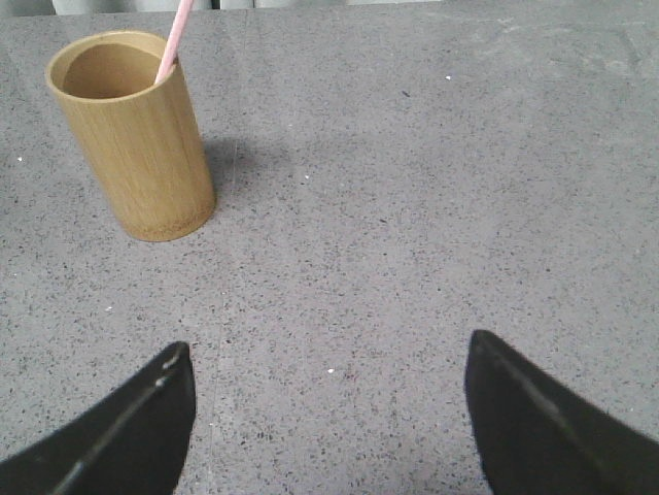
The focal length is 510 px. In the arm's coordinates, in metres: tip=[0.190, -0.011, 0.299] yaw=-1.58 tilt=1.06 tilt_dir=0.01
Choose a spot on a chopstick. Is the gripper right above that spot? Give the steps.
Chopstick: pixel (173, 39)
Where the gripper would land: below the picture
Gap right in the picture ≈ -0.095 m
Gap up in the picture ≈ 0.233 m
Picture right, in the arm's axes = (cos(yaw), sin(yaw)) = (cos(-1.58), sin(-1.58)) = (-0.009, -1.000)
Picture up, in the arm's axes = (-sin(yaw), cos(yaw)) = (1.000, -0.009)
Move = gap right × picture right + gap up × picture up = -0.095 × (-0.009, -1.000) + 0.233 × (1.000, -0.009) = (0.234, 0.093) m
Goal = tip + move = (0.190, -0.011) + (0.234, 0.093) = (0.424, 0.082) m
Length of the move = √(0.234² + 0.093²) = 0.252 m
Lined up (within 0.02 m)? 0.252 ≥ 0.02, so no
